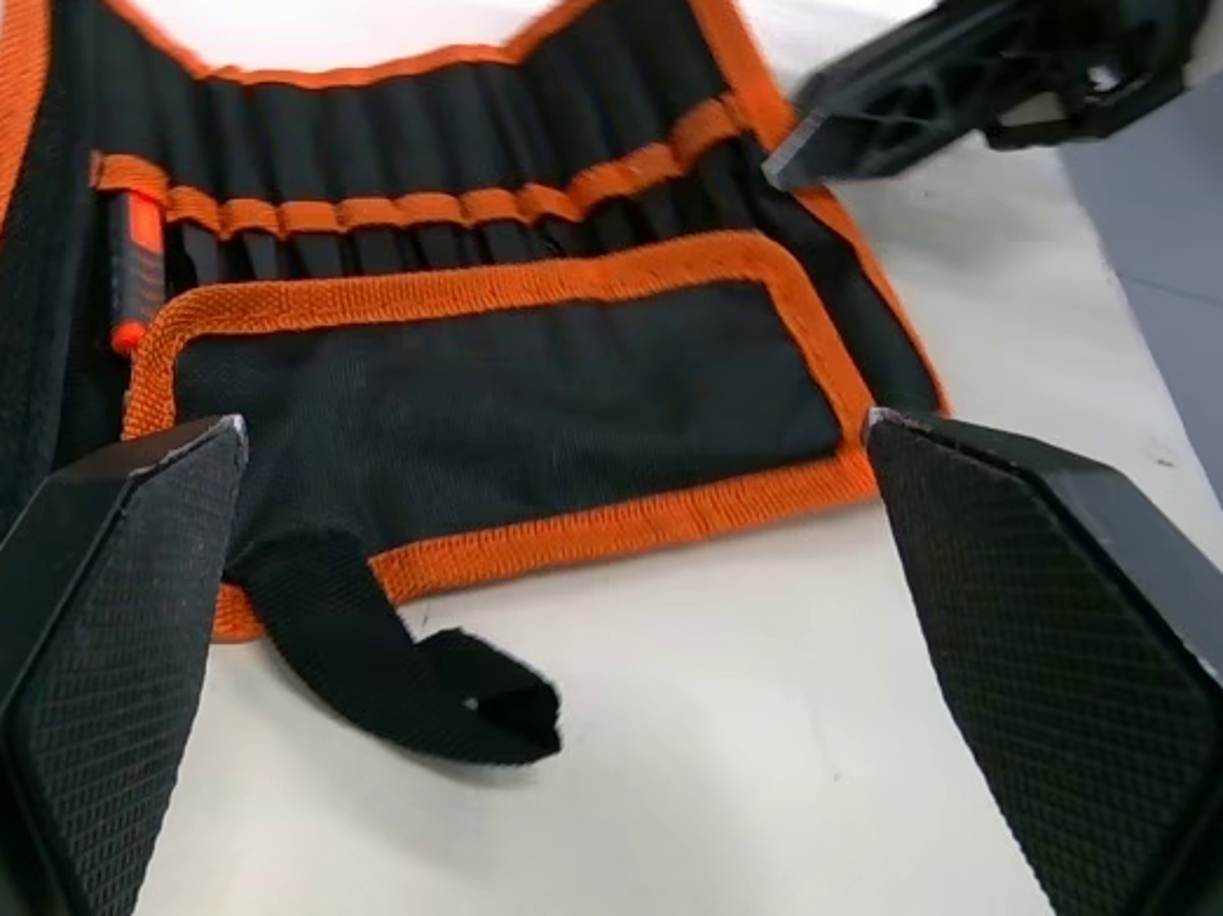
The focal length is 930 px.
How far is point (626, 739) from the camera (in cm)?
14.7
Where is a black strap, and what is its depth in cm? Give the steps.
Location: (443, 694)
Edge pixels: (247, 552), (531, 763)
Apparent size = sqrt((531 - 247)^2 + (763 - 552)^2) = 354 px
True size ≈ 5.8 cm
Distance = focal length * true size / apparent size = 930 * 5.8 / 354 = 15.2 cm
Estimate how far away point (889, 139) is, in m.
0.219
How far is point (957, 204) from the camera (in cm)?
26.4
